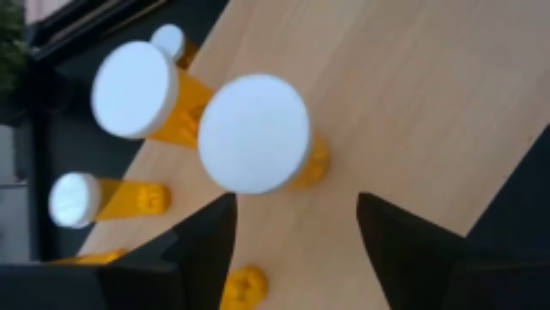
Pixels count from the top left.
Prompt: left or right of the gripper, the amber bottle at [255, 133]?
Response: Left

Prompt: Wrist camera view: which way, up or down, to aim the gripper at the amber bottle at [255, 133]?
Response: Up

